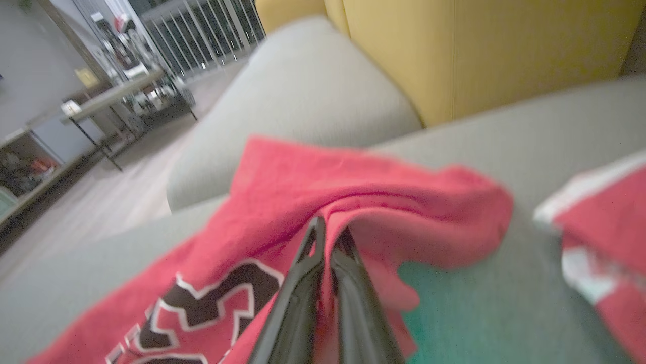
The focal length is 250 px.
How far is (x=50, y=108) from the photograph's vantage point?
2.003 meters

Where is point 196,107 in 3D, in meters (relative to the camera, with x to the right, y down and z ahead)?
(-1.191, -0.691, 2.301)

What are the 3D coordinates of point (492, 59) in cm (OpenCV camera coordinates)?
(22.1, -16.2, 32.2)

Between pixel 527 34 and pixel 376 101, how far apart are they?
232mm

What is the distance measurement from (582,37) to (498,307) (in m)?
0.376

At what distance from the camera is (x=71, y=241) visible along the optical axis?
1181mm

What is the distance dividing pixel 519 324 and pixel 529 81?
1.139ft

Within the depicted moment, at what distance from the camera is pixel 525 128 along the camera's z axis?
0.248m

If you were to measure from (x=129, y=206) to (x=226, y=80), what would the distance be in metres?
1.987

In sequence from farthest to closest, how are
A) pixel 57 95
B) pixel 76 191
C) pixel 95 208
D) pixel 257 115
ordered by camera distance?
pixel 57 95 > pixel 76 191 > pixel 95 208 > pixel 257 115

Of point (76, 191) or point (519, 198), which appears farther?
point (76, 191)

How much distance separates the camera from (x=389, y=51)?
0.532 meters

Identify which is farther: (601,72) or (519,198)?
(601,72)

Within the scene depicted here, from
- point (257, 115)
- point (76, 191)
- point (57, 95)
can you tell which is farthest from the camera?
point (57, 95)

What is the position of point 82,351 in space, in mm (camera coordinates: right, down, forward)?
(-164, 114, 158)

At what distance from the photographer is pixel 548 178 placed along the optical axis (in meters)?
0.192

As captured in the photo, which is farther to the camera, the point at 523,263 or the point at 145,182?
the point at 145,182

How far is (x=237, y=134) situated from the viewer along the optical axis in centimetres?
53.7

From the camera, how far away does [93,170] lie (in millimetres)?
1965

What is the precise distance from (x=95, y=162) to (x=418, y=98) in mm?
2732

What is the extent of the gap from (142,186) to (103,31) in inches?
59.46

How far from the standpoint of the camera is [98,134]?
2.065m

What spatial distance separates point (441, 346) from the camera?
0.133 metres
